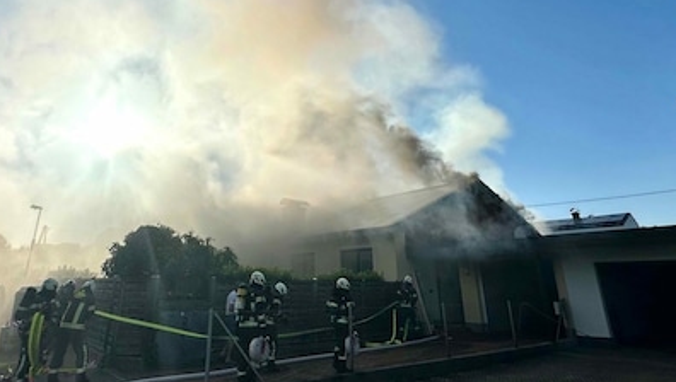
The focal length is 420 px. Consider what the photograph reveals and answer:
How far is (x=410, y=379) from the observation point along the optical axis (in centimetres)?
892

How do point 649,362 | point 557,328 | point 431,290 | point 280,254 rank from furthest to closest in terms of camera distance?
point 280,254, point 431,290, point 557,328, point 649,362

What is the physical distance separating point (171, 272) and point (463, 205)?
463 inches

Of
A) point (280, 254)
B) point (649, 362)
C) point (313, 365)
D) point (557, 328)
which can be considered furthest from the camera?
point (280, 254)

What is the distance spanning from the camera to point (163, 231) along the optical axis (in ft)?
38.4

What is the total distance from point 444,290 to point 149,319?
1162cm

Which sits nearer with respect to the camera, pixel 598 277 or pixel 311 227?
pixel 598 277

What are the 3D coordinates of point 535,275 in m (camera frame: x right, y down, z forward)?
(7.08, 3.01, 16.64)

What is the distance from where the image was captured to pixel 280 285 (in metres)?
9.69

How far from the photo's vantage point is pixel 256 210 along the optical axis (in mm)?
20381

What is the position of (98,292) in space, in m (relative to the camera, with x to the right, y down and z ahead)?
(-5.62, 2.35, 9.57)

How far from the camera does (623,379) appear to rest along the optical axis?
31.3 feet

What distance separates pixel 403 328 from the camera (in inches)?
528

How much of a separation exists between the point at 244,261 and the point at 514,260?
11727mm

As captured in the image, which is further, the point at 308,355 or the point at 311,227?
the point at 311,227

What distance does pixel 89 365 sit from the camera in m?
9.20

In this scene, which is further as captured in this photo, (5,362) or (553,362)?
(553,362)

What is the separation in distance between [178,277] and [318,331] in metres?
3.93

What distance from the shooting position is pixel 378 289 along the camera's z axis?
13.8 metres

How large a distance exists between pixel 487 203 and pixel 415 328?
7.25 meters

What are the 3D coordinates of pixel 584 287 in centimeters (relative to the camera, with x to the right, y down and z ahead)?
(776, 300, 1474)

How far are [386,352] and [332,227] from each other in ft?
25.7

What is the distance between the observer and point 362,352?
37.1 ft
